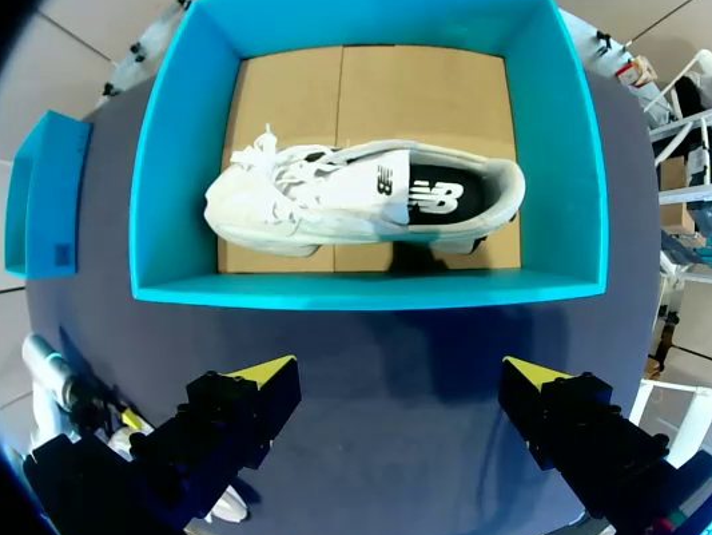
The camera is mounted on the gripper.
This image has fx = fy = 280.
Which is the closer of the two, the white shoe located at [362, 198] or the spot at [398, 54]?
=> It looks like the white shoe located at [362, 198] is nearer.
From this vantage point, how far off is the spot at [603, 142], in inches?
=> 10.1in or so.
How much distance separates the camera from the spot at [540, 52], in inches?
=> It's about 7.0in away.
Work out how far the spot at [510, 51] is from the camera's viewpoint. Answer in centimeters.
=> Approximately 23.4cm.
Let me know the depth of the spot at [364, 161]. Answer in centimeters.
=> 19.4cm from the camera.
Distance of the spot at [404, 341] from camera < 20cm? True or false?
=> False
